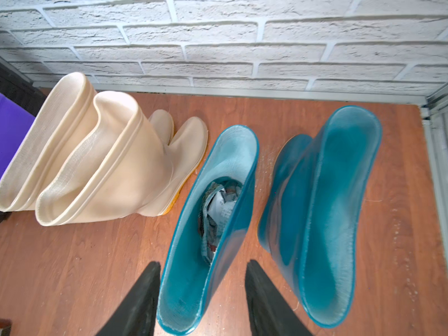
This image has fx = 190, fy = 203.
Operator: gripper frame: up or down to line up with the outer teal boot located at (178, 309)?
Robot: down
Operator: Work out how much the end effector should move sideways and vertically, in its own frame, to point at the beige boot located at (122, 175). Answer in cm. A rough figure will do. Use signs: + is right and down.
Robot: (-10, 3)
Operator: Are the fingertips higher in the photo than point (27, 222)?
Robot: no
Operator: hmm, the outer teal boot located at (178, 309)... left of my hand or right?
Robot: left
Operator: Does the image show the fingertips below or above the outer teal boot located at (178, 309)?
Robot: above
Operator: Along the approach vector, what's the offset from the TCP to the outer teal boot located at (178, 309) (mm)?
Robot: 31
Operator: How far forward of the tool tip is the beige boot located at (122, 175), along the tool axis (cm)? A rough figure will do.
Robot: 14
